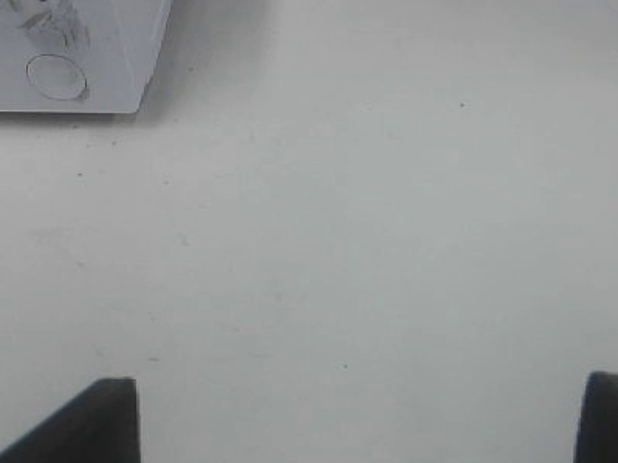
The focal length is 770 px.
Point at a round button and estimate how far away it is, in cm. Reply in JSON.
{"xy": [54, 75], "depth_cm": 48.9}
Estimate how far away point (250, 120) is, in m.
0.536
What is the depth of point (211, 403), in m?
0.388
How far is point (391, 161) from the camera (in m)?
0.510
